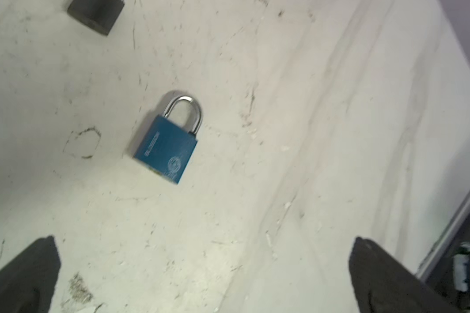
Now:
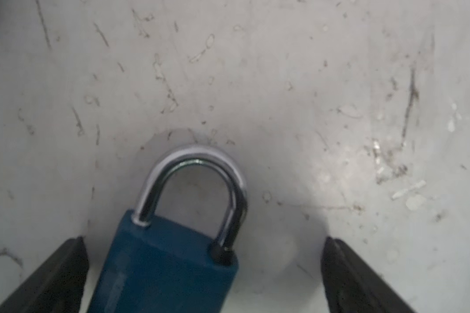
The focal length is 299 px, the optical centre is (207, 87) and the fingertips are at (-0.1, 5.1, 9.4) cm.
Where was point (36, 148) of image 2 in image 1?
[120, 85]
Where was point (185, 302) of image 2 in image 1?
[179, 148]
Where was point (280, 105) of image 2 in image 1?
[212, 91]
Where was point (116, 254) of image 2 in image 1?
[156, 125]
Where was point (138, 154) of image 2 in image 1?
[161, 97]
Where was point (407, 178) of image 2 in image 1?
[251, 126]
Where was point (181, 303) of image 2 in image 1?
[178, 147]
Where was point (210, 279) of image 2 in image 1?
[190, 138]
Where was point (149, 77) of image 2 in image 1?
[169, 70]
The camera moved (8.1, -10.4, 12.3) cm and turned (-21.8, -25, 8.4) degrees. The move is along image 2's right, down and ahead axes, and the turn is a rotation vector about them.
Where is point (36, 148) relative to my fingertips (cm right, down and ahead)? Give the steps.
Match in image 1: (120, 85)
Lens distortion: small
With the camera's turn undone = (120, 85) rotated by (21.8, 25, -8.4) degrees = (245, -31)
Parallax in x = 245 - 36 = 209 px
Pixels from centre = 245 - 207 = 38 px
Depth = (focal length * move right - pixels from centre * move ahead) / parallax = (299 * 8.1 - 38 * 12.3) / 209 = (2421.9 - 467.4) / 209 = 1954.5 / 209 = 9.4 cm
Right of the camera = (x - centre x) * depth / focal length = (36 - 207) * 9.4 / 299 = -5.4 cm
Down from the camera = (y - centre y) * depth / focal length = (148 - 87) * 9.4 / 299 = 1.9 cm
From the fingertips = (right, down, depth) - fingertips = (-5.4, 1.9, 9.4) - (-0.1, 5.1, 9.4) = (-5.3, -3.2, 0.0) cm
Would the fingertips close on that exact spot? no
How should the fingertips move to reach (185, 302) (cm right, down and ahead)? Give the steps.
Match in image 1: (179, 148)
Lens distortion: small
With the camera's turn undone = (179, 148) rotated by (21.8, 25, -8.4) degrees = (316, 25)
Parallax in y = 25 - 302 = -277 px
Pixels from centre = 25 - 87 = -62 px
Depth = (focal length * move down - pixels from centre * move ahead) / parallax = (299 * (-10.4) - (-62) * 12.3) / (-277) = (-3109.6 - (-762.6)) / (-277) = -2347 / (-277) = 8.5 cm
Right of the camera ~ -0.6 cm
Down from the camera ~ 5.7 cm
From the fingertips = (right, down, depth) - fingertips = (-0.6, 5.7, 8.5) - (-0.1, 5.1, 9.4) = (-0.5, 0.6, -0.9) cm
Would the fingertips close on that exact spot? yes
